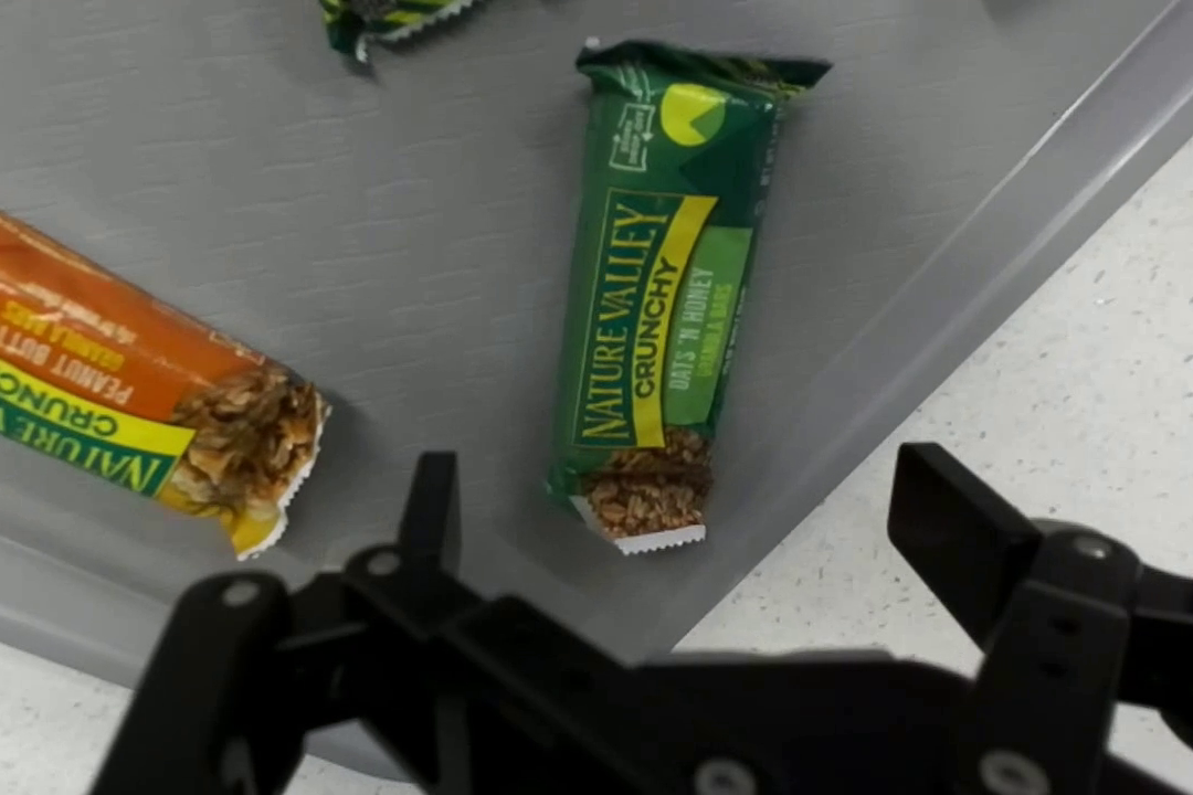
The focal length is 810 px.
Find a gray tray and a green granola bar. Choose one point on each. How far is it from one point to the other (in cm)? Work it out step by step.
Gray tray: at (333, 202), depth ≈ 19.3 cm
Green granola bar: at (686, 106), depth ≈ 17.1 cm
Gap in the image plane ≈ 8.2 cm
Depth gap = 19.3 - 17.1 = 2.2 cm
Straight-line distance = √(gap in the image plane² + depth gap²) = √(8.2² + 2.2²) = 8.5 cm
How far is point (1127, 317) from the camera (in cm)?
24.0
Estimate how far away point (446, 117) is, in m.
0.187
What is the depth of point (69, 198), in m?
0.185
